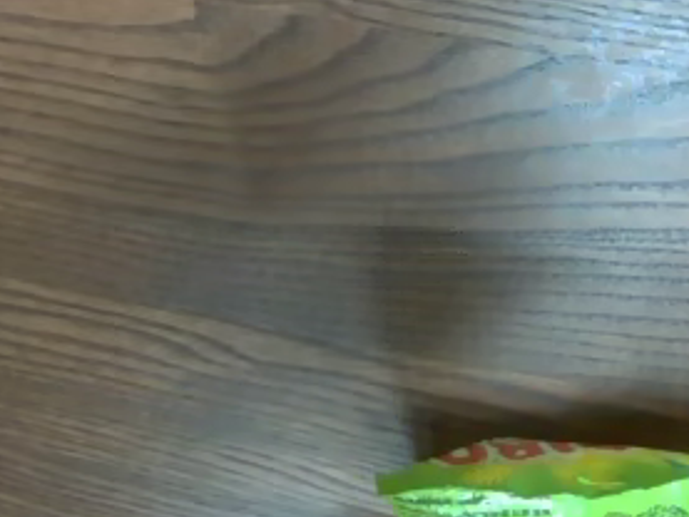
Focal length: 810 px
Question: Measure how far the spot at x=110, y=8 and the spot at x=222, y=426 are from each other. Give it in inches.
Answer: 6.7 in

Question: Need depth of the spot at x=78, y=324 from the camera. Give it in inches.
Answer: 13.1 in

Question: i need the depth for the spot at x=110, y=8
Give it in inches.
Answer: 11.9 in

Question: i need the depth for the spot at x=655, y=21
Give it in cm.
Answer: 27.7 cm

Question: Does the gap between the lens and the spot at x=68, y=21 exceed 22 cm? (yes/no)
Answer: yes

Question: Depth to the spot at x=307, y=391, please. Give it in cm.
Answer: 32.5 cm

